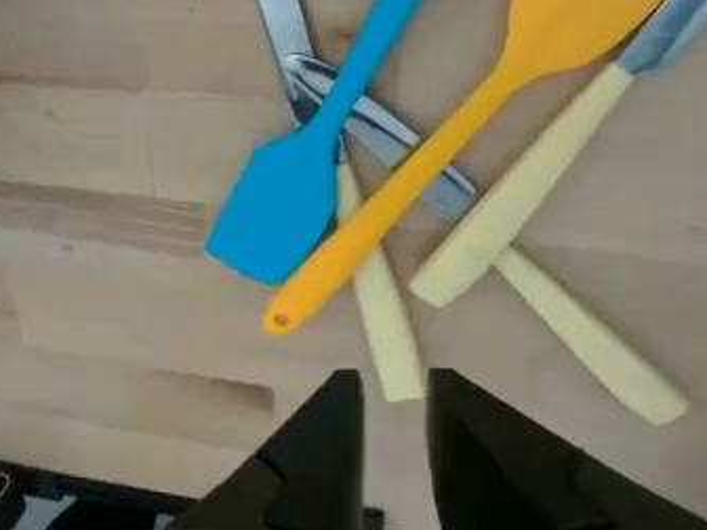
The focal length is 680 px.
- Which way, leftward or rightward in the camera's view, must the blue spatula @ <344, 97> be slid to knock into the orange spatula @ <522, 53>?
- Rightward
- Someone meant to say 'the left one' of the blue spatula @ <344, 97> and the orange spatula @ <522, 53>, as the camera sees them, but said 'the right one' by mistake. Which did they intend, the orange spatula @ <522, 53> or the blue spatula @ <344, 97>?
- The blue spatula
